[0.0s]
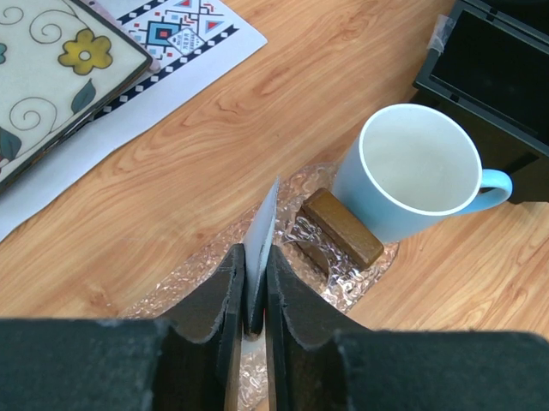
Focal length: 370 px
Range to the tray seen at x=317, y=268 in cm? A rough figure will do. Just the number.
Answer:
26
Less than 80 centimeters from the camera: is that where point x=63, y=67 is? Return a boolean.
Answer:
true
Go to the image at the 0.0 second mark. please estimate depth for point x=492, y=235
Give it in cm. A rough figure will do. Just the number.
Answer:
36
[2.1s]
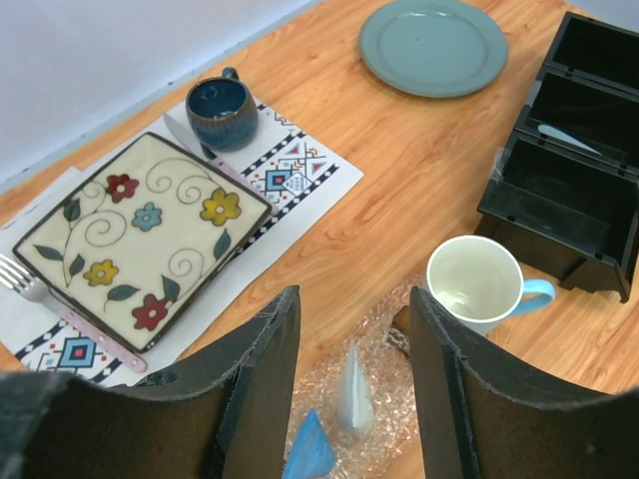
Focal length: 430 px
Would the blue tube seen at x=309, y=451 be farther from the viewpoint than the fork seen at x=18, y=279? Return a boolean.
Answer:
false
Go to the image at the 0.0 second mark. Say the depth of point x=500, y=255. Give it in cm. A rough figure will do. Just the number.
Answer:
35
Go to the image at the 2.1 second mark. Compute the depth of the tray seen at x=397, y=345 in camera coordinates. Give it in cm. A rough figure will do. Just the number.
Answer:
38
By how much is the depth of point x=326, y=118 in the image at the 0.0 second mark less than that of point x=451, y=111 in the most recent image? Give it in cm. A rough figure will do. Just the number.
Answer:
22
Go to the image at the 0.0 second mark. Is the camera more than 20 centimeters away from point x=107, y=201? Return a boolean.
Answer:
true
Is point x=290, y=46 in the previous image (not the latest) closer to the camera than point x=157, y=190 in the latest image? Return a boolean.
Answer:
true
